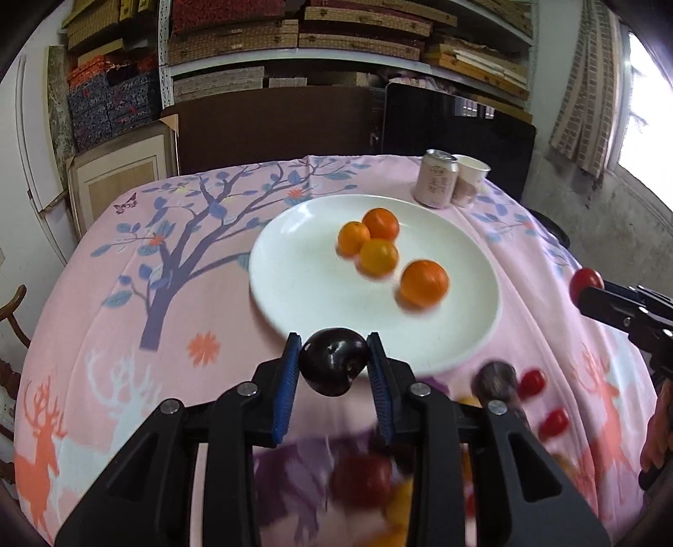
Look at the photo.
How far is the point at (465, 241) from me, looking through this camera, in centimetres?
28.7 centimetres
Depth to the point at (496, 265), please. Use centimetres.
30.4 centimetres
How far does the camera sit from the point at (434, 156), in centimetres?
35.5 centimetres
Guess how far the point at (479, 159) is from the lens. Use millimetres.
1053 millimetres
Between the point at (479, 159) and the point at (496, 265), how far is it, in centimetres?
107.4 centimetres
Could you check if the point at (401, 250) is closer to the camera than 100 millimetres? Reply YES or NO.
NO
